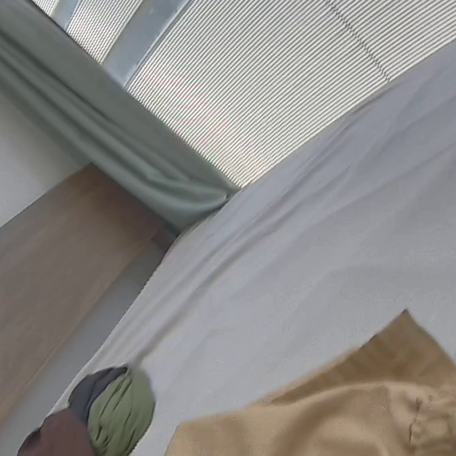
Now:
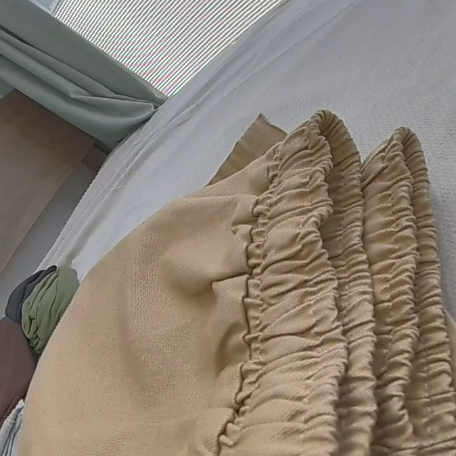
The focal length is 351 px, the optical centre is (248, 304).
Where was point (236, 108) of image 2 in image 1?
[337, 243]
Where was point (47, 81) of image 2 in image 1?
[124, 160]
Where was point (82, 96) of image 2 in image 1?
[157, 179]
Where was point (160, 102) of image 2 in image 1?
[233, 192]
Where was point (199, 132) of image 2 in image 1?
[293, 258]
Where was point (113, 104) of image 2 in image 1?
[186, 189]
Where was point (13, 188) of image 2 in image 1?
[82, 260]
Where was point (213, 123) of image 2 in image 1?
[311, 254]
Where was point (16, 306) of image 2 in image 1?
[83, 403]
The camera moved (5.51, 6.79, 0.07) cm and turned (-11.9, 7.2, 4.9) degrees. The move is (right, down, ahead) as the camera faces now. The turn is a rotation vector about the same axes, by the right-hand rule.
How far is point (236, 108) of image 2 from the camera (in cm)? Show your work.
Same point in image 1: (337, 243)
Lens distortion: too large to triangulate
Estimated depth ≈ 34.8 cm
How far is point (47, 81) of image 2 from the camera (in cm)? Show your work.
Same point in image 1: (124, 160)
Lens distortion: too large to triangulate
Estimated depth ≈ 97.0 cm
